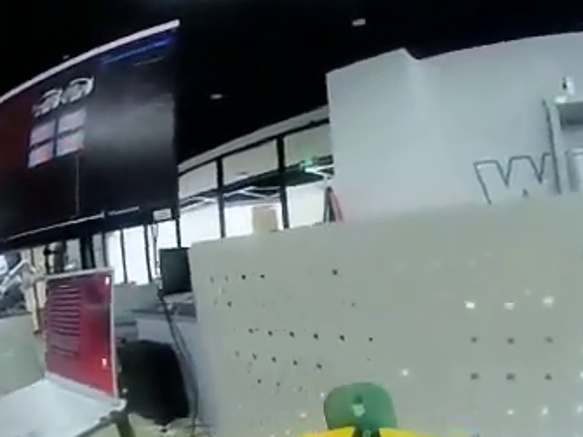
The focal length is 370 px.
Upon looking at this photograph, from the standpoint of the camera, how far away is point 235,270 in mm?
352

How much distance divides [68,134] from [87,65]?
138mm

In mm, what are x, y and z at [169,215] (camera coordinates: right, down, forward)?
(-186, -8, 540)

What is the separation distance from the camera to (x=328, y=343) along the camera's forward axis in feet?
0.932

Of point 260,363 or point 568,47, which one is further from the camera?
point 568,47

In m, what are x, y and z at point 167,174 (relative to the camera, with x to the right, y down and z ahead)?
(-0.191, -0.069, 0.544)

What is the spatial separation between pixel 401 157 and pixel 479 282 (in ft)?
8.639

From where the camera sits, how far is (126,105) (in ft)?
1.859

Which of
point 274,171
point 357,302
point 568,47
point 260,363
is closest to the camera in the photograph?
point 357,302

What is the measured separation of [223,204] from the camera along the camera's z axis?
4993mm

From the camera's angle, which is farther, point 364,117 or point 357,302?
point 364,117

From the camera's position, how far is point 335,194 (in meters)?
2.953

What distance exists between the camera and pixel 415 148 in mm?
2633

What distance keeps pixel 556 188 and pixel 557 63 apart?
3.213 feet

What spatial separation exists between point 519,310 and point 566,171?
194.9cm

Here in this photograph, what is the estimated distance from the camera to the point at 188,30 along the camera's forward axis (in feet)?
7.944

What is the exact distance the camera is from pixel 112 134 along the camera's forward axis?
0.565 metres

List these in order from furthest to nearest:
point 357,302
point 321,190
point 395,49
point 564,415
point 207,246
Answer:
point 321,190, point 395,49, point 207,246, point 357,302, point 564,415

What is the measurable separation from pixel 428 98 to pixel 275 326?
9.137 ft

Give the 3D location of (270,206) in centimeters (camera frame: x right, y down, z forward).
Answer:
(-25.2, -14.8, 445.2)

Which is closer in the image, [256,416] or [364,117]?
[256,416]

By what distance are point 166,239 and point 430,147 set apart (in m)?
4.487

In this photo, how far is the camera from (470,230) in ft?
0.706
